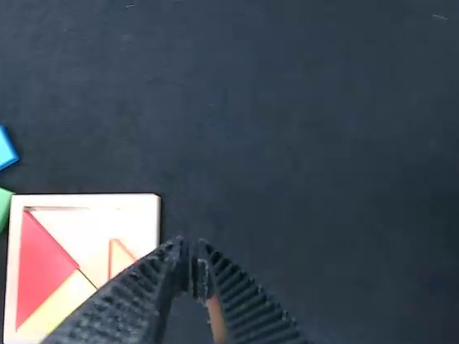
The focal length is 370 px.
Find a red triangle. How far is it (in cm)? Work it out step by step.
Pixel: (46, 265)
Edge pixels: (19, 269), (72, 272)
Size in pixels = sqrt((72 - 19)^2 + (272 - 269)^2) = 53 px
Actual size: about 4.4 cm
Distance = focal length * actual size / size in pixels = 370 * 4.4 / 53 = 30.7 cm
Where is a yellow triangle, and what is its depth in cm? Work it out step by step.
Pixel: (73, 292)
Edge pixels: (27, 339), (86, 279)
Size in pixels = sqrt((86 - 27)^2 + (339 - 279)^2) = 84 px
Actual size: about 6.7 cm
Distance = focal length * actual size / size in pixels = 370 * 6.7 / 84 = 29.5 cm
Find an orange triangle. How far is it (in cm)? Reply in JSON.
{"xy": [121, 258], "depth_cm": 30.2}
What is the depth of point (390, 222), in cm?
28.7
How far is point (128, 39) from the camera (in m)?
0.318
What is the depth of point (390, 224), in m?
0.287
